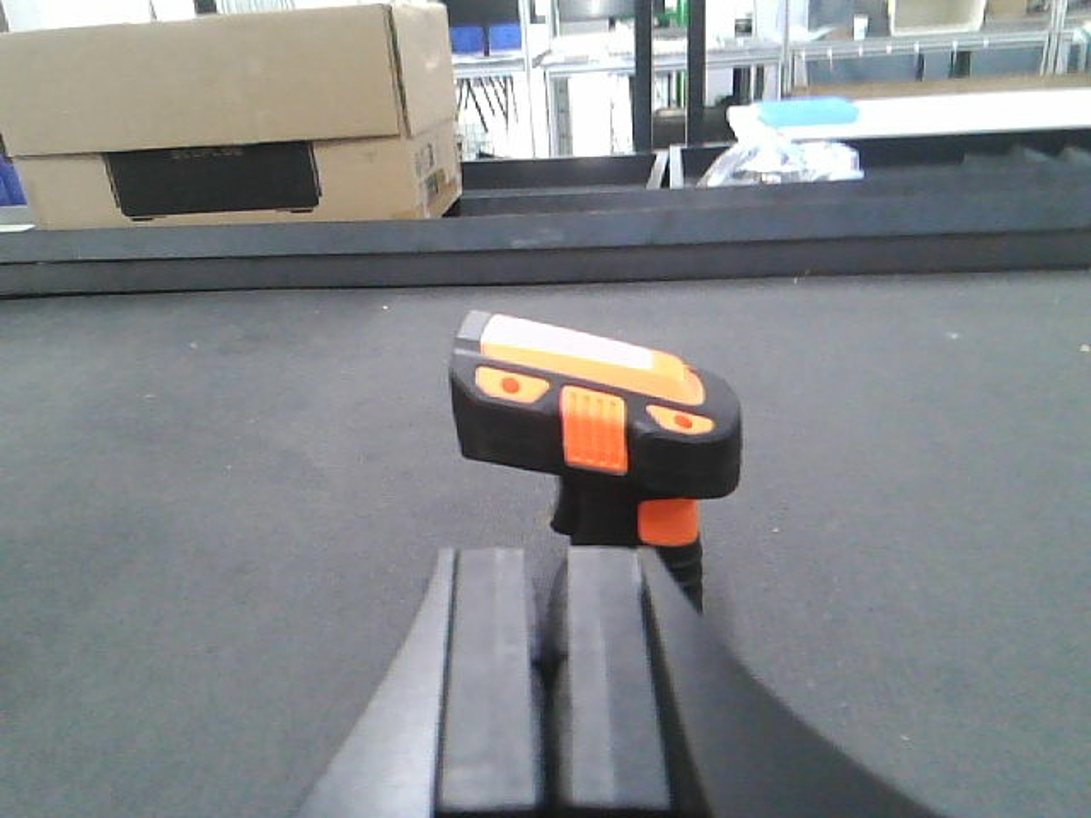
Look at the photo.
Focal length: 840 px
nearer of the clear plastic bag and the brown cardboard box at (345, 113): The brown cardboard box.
